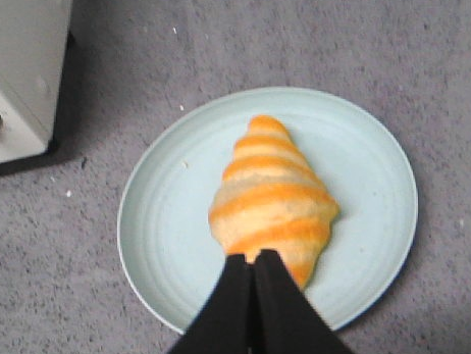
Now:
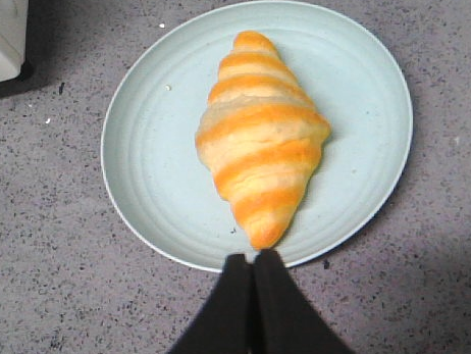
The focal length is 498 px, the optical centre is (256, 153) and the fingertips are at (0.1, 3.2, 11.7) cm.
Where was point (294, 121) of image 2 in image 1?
[303, 200]
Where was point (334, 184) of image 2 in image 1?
[343, 262]
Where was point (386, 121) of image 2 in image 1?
[392, 203]
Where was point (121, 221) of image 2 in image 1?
[133, 293]
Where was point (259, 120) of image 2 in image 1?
[270, 198]
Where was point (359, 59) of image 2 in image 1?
[366, 143]
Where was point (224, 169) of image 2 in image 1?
[236, 245]
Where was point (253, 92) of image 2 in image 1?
[265, 171]
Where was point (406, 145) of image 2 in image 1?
[412, 226]
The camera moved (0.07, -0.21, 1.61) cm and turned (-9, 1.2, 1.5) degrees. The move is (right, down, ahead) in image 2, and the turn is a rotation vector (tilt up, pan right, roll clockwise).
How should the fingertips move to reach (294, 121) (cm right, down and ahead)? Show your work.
Same point in image 1: (303, 200)
Lens distortion: small
With the camera's turn undone = (303, 200) rotated by (9, -1.2, -1.5) degrees = (293, 120)
Disparity in x = 293 - 294 = -1 px, too small to triangulate
Estimated depth ≈ 29.0 cm
Right of the camera = (x - centre x) · depth / focal length = (294 - 256) · 29.0 / 498 = 2.2 cm
Down from the camera = (y - centre y) · depth / focal length = (121 - 153) · 29.0 / 498 = -1.9 cm
From the fingertips = (right, down, depth) - fingertips = (2.2, -1.9, 29.0) - (0.1, 3.2, 11.7) = (2.1, -5.1, 17.3) cm
Between the fingers? no
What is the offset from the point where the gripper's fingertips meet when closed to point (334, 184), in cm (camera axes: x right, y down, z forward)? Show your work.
Same point in image 1: (343, 262)
Lens distortion: small
With the camera's turn undone = (343, 262) rotated by (9, -1.2, -1.5) degrees = (332, 180)
Disparity in y = 180 - 184 = -4 px, too small to triangulate
Estimated depth ≈ 31.4 cm
Right of the camera = (x - centre x) · depth / focal length = (334 - 256) · 31.4 / 498 = 4.9 cm
Down from the camera = (y - centre y) · depth / focal length = (184 - 153) · 31.4 / 498 = 2.0 cm
From the fingertips = (right, down, depth) - fingertips = (4.9, 2.0, 31.4) - (0.1, 3.2, 11.7) = (4.8, -1.2, 19.7) cm
Between the fingers? no
